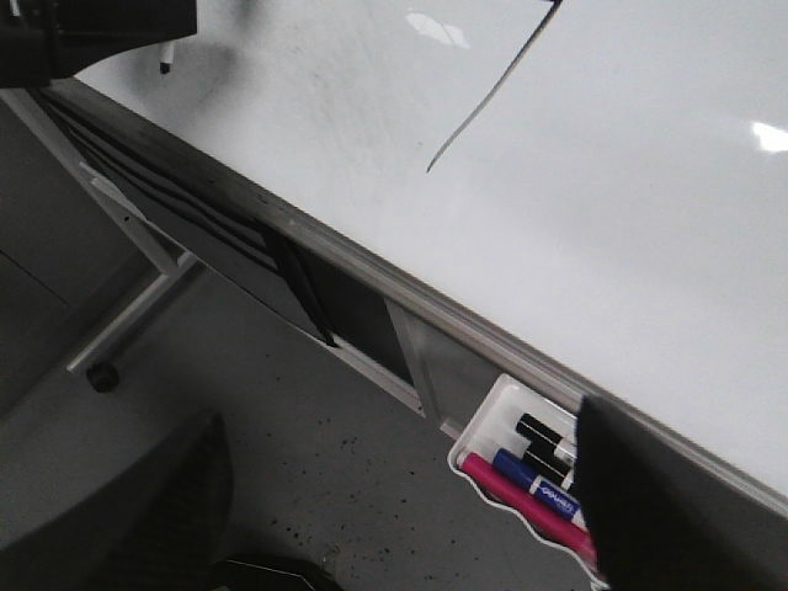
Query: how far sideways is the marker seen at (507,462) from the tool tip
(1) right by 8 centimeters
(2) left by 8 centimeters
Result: (1) right by 8 centimeters
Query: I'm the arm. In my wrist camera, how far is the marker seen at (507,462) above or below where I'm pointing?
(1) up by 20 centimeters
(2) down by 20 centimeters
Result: (2) down by 20 centimeters
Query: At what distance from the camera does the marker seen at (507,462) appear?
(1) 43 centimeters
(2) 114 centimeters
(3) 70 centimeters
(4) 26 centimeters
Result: (1) 43 centimeters
